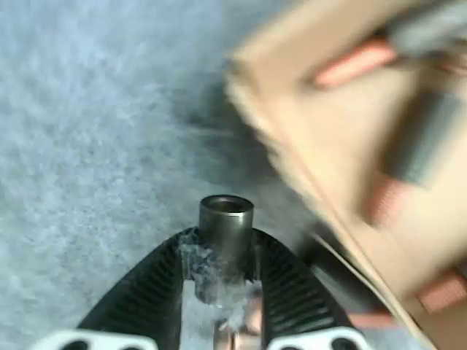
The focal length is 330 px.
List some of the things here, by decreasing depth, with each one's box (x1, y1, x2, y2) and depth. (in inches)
1. cardboard box: [227, 0, 467, 350], 5.3 in
2. gray and copper cylinder: [195, 195, 254, 306], 3.9 in

